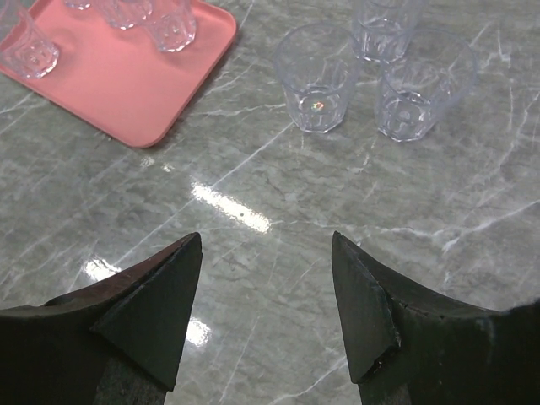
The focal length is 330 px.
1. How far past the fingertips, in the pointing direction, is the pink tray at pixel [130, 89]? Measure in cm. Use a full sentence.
Moving straight along its axis, the tool tip reaches the level of the pink tray at pixel [130, 89] after 30.7 centimetres.
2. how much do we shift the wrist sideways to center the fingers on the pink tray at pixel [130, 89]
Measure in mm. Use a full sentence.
Centering the tool tip on the pink tray at pixel [130, 89] calls for a sideways translation of 189 millimetres left.
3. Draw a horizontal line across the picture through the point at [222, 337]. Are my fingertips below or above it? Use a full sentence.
The fingertips appear above the point at [222, 337] in the picture.
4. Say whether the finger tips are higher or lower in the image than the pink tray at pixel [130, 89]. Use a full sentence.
In the image, the finger tips appear lower than the pink tray at pixel [130, 89].
